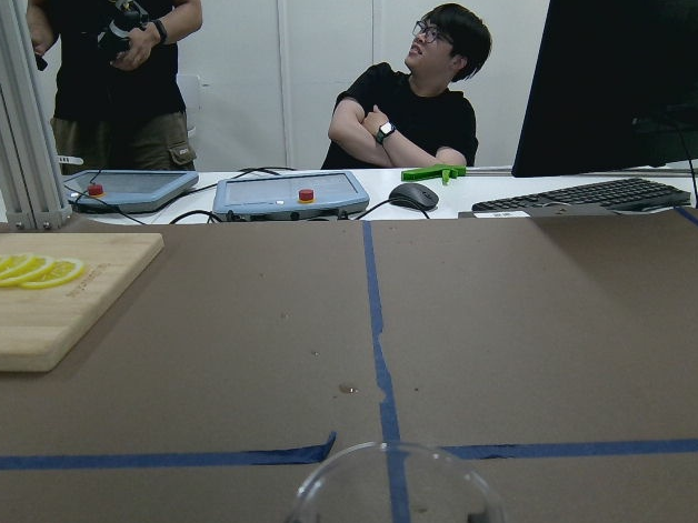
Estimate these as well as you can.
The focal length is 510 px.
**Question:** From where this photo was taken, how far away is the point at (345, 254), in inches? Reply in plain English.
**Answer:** It's roughly 22.0 inches from the lens.

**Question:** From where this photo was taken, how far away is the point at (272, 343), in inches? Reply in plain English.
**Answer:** It's roughly 15.7 inches from the lens.

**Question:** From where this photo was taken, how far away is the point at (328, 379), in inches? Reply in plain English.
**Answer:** It's roughly 14.1 inches from the lens.

